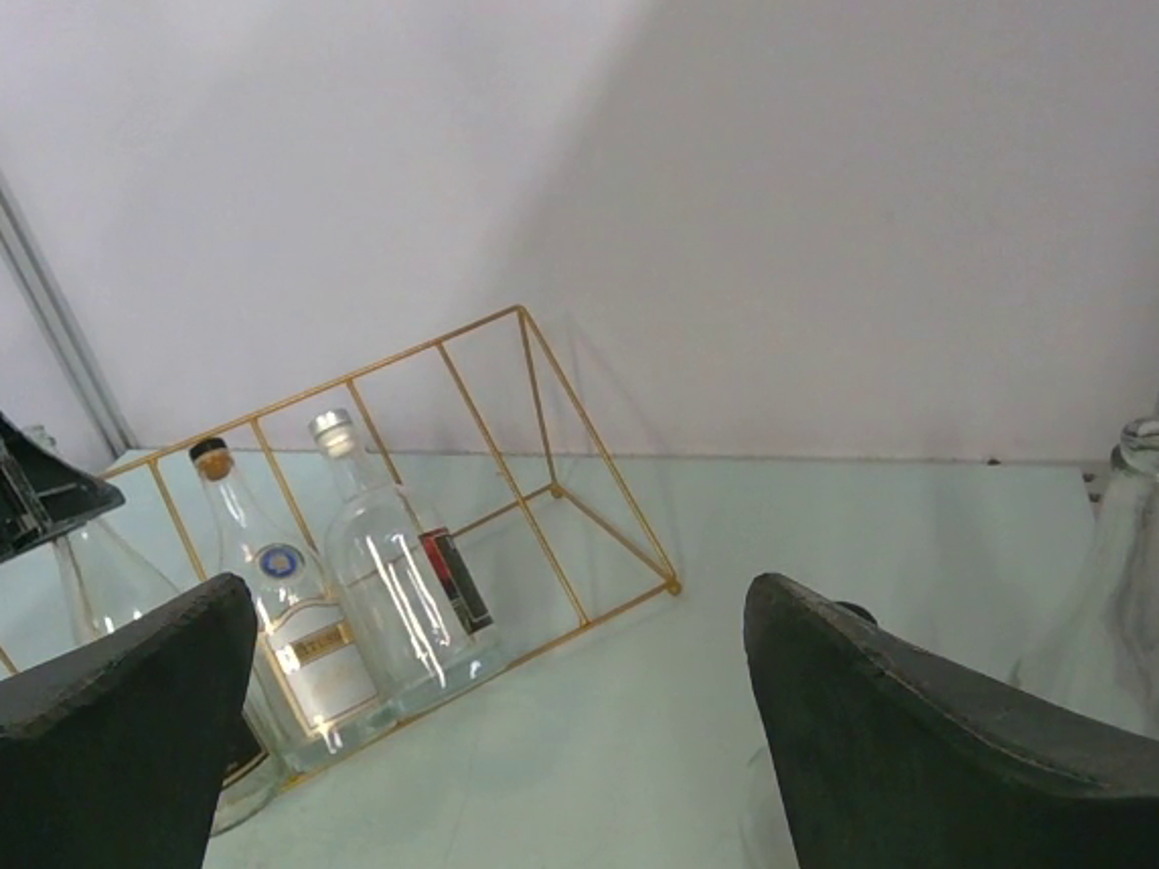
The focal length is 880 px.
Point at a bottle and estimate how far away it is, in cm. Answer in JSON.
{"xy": [327, 712], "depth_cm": 59.7}
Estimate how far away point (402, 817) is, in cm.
61.3
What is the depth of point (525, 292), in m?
0.877
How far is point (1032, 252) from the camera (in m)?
0.707
